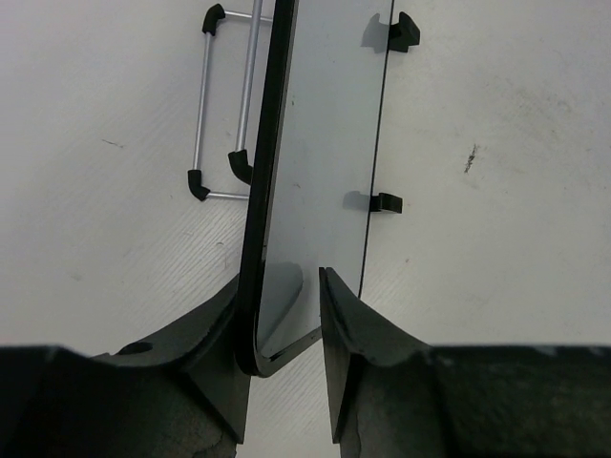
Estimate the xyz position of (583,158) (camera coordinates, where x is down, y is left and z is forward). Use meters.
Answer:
(-0.070, -0.263, 0.348)

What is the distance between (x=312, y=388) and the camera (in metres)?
0.309

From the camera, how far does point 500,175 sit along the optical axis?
337mm

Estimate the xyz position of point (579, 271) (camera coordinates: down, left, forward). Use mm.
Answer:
(36, -256, 344)

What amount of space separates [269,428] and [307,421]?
0.104 ft

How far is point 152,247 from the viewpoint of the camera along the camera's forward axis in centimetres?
29.6

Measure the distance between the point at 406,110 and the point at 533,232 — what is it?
161mm

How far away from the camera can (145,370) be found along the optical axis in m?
0.046

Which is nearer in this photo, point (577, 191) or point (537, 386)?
point (537, 386)

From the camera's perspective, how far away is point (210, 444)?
77mm

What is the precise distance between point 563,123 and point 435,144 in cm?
13.0

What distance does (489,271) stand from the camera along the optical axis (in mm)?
333

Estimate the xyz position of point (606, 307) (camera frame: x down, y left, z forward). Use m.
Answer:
(0.070, -0.284, 0.347)

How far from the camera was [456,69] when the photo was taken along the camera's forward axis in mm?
334

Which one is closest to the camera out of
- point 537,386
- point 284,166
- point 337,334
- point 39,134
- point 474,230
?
point 537,386

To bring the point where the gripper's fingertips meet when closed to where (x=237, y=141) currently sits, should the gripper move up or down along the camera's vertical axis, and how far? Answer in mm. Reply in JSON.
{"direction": "up", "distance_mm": 92}

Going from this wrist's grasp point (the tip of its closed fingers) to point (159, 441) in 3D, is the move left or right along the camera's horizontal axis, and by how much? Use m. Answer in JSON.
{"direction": "left", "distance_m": 0.016}

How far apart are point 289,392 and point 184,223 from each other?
162 millimetres

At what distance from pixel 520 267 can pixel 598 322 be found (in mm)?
94

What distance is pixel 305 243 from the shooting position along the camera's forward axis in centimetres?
15.0

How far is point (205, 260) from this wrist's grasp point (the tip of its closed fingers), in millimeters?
169

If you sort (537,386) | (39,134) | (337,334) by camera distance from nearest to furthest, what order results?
(537,386) → (337,334) → (39,134)

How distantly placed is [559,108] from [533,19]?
0.283ft

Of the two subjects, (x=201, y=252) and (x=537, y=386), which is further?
(x=201, y=252)

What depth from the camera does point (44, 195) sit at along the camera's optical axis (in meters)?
0.287

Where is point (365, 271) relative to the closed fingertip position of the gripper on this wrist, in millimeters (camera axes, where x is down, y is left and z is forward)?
(15, -57, 169)

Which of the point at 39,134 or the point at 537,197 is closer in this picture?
the point at 39,134
